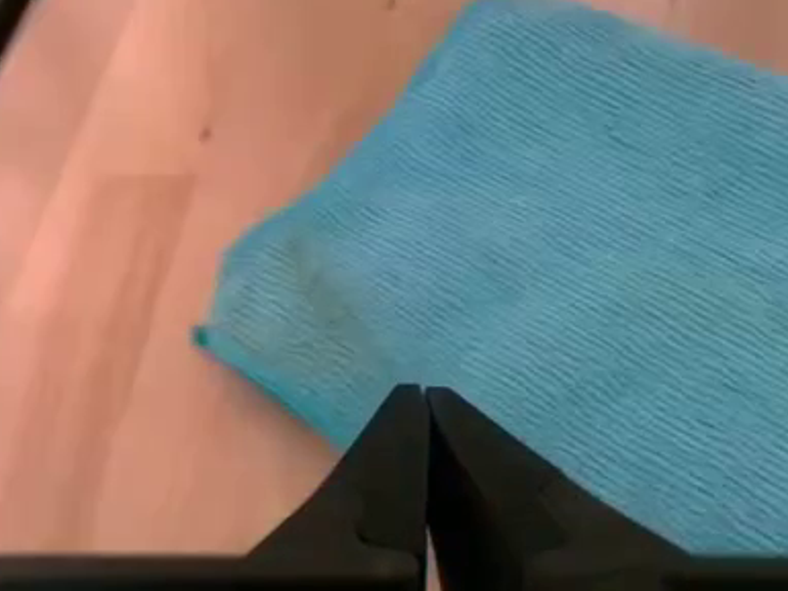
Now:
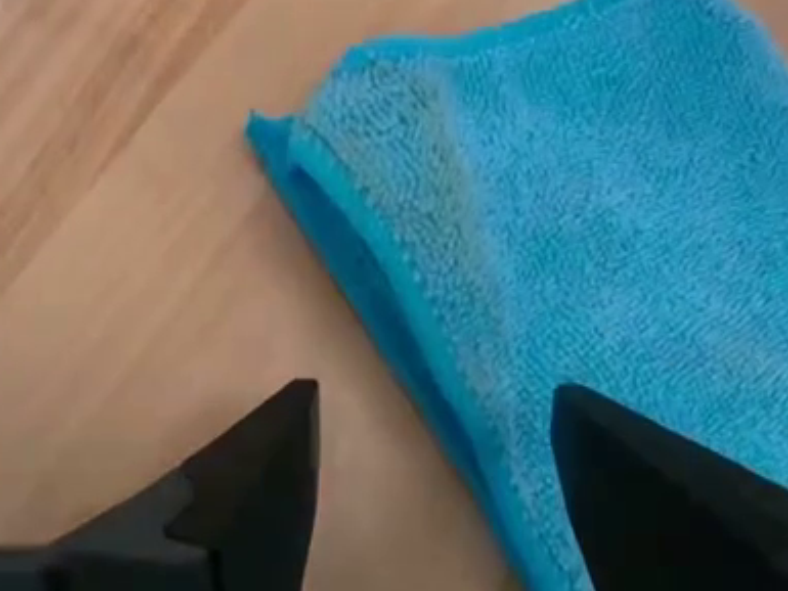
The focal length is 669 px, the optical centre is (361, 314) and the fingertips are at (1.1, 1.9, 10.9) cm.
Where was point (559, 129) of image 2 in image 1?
[427, 200]
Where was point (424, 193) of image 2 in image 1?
[300, 331]
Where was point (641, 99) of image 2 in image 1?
[488, 131]
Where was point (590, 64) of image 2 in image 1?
[430, 136]
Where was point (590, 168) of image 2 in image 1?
[466, 218]
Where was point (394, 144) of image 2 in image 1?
[270, 307]
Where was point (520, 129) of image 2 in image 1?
[394, 220]
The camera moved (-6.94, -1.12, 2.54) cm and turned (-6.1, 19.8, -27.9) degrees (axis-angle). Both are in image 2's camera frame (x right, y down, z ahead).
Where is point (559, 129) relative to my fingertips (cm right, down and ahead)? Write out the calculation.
In image 1: (427, 200)
Lens distortion: small
Without the rotation = (427, 200) rotated by (6.1, -19.8, 27.9) degrees = (266, 115)
Shift in x = 266 - 559 = -293 px
Pixels from centre = 266 - 361 = -95 px
Depth = (focal length * move right - pixels from centre * move ahead) / shift = (669 * (-6.94) - (-95) * 2.54) / (-293) = (-4642.86 - (-241.3)) / (-293) = -4401.56 / (-293) = 15.0 cm
Right of the camera = (x - centre x) * depth / focal length = (559 - 361) * 15.0 / 669 = 4.4 cm
Down from the camera = (y - centre y) * depth / focal length = (129 - 314) * 15.0 / 669 = -4.1 cm
Offset = (right, down, depth) - fingertips = (4.4, -4.1, 15.0) - (1.1, 1.9, 10.9) = (3.3, -6.0, 4.1) cm
Would the fingertips close on that exact spot? no
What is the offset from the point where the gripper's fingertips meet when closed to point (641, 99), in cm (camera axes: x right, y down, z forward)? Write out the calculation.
In image 1: (488, 131)
Lens distortion: small
Without the rotation = (488, 131) rotated by (6.1, -19.8, 27.9) degrees = (353, 87)
Shift in x = 353 - 641 = -288 px
Pixels from centre = 353 - 361 = -8 px
Depth = (focal length * move right - pixels from centre * move ahead) / shift = (669 * (-6.94) - (-8) * 2.54) / (-288) = (-4642.86 - (-20.32)) / (-288) = -4622.54 / (-288) = 16.1 cm
Right of the camera = (x - centre x) * depth / focal length = (641 - 361) * 16.1 / 669 = 6.7 cm
Down from the camera = (y - centre y) * depth / focal length = (99 - 314) * 16.1 / 669 = -5.2 cm
Offset = (right, down, depth) - fingertips = (6.7, -5.2, 16.1) - (1.1, 1.9, 10.9) = (5.6, -7.1, 5.2) cm
Would the fingertips close on that exact spot? no
